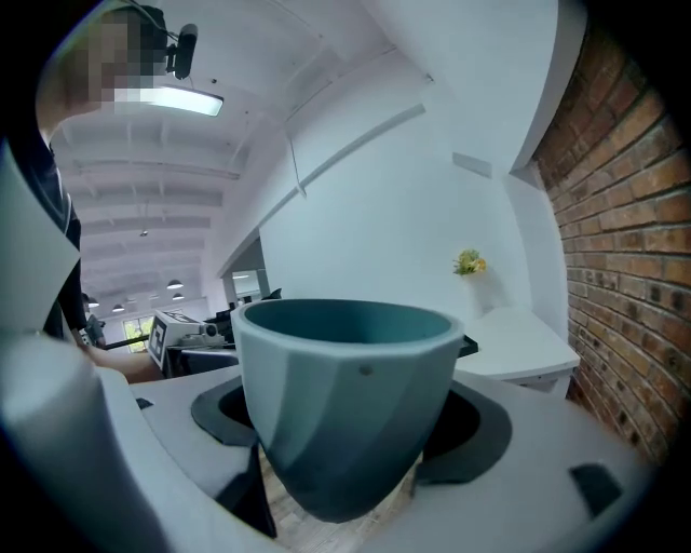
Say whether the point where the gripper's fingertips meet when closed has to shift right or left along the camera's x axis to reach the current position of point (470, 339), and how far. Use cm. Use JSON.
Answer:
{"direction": "right", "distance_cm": 45.1}

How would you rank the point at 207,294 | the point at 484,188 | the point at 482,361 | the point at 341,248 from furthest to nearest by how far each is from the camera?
the point at 207,294
the point at 341,248
the point at 484,188
the point at 482,361

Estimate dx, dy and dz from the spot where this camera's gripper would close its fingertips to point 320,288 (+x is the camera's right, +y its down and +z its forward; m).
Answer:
(-0.230, 0.044, 1.363)

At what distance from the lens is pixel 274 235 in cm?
182.8

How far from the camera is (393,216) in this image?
1.00 metres

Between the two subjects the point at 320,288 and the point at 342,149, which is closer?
the point at 342,149

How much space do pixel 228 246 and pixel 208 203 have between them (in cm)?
121.8

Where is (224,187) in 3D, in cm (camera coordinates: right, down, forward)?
(-260.2, -194.1, 273.1)

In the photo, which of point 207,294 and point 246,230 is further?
point 207,294

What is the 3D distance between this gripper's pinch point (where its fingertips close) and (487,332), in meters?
0.74

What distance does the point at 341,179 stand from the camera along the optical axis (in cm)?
119.7

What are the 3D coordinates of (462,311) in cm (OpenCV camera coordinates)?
(67.2, 19.2, 81.7)

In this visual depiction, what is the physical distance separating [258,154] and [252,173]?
0.29m

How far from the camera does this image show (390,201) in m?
1.00

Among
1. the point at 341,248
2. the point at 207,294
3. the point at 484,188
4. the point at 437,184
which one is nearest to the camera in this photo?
the point at 484,188

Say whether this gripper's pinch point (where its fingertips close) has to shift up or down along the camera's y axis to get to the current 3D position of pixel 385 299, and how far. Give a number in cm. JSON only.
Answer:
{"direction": "down", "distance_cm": 9.6}

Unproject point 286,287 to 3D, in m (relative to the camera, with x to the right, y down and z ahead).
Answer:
(-0.677, 0.108, 1.792)

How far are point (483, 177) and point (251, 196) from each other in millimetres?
2634

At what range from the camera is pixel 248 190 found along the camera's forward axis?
207.7cm

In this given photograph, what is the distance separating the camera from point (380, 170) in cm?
100.2

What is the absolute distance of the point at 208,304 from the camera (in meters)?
5.79

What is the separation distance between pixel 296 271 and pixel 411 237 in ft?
3.85

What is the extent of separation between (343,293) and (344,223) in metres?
0.56

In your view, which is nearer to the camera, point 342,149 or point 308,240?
point 342,149

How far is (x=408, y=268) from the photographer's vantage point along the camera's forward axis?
39.00 inches

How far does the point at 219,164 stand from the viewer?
1877mm

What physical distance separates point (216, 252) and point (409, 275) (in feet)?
15.07
